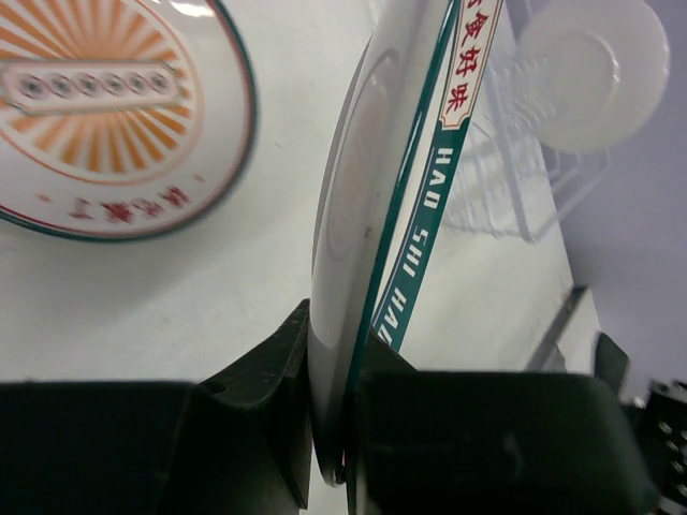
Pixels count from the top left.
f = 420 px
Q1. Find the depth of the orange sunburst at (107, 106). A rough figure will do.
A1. 10 in

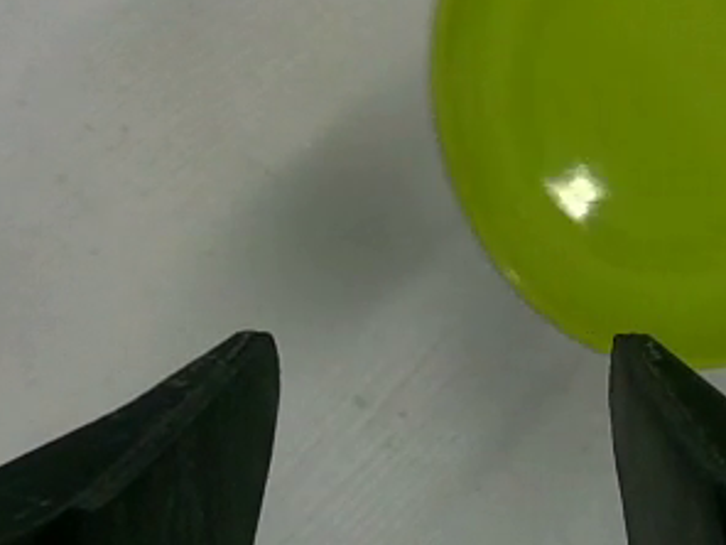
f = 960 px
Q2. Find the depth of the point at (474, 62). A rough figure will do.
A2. 9 in

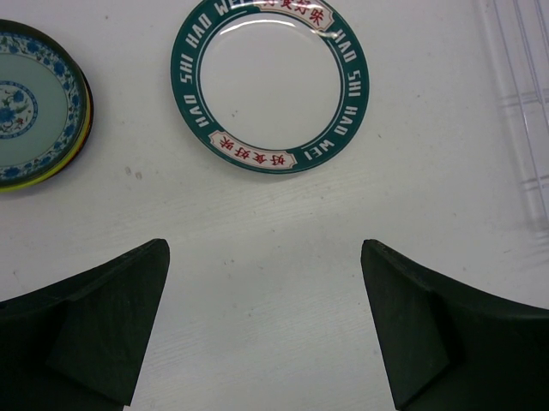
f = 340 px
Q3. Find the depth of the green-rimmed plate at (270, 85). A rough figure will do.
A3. 14 in

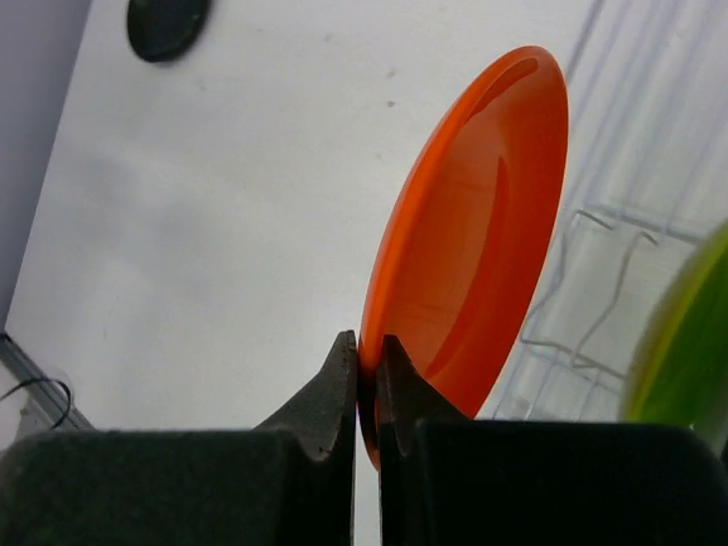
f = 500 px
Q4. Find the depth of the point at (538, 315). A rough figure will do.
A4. 14 in

